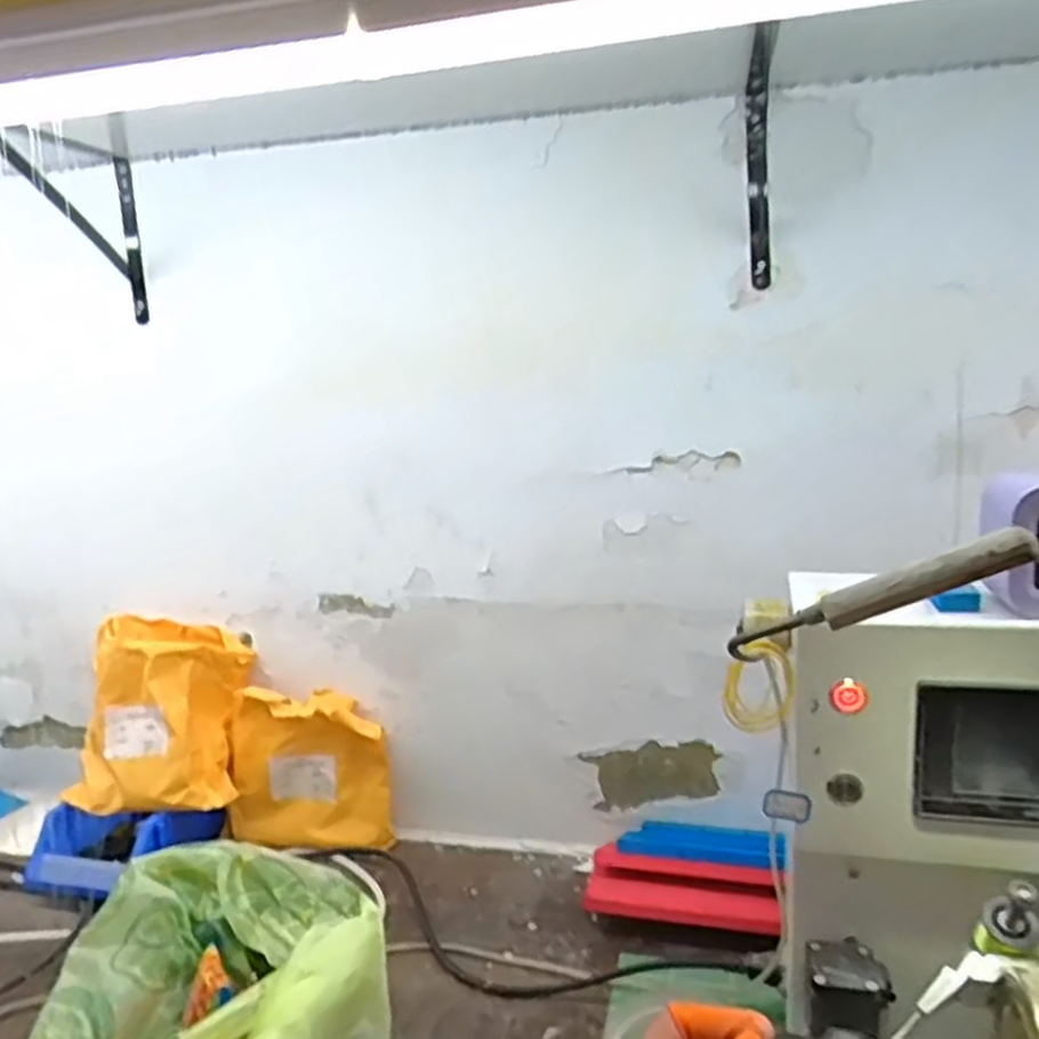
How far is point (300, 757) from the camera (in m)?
0.85
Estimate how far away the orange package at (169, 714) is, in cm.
86.9
